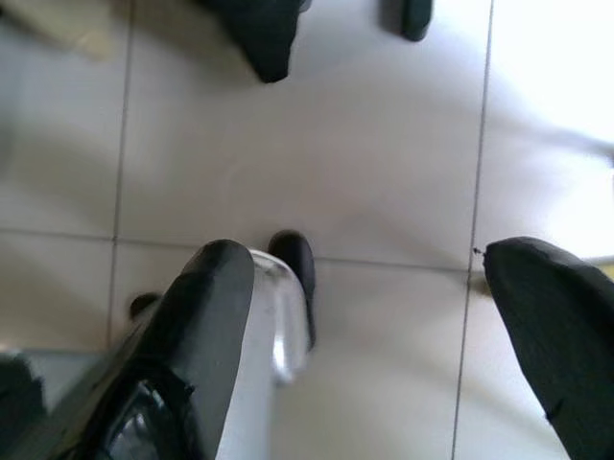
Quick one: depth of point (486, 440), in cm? The z-distance from the camera to point (486, 440) is 63.2 cm.
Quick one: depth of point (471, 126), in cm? The z-distance from the camera to point (471, 126) is 59.6 cm.
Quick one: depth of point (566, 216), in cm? The z-distance from the camera to point (566, 216) is 59.9 cm.
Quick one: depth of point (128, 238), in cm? The z-distance from the camera to point (128, 238) is 62.7 cm.
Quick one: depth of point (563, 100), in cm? The z-distance from the camera to point (563, 100) is 58.8 cm.
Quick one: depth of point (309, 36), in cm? The z-distance from the camera to point (309, 36) is 59.0 cm.
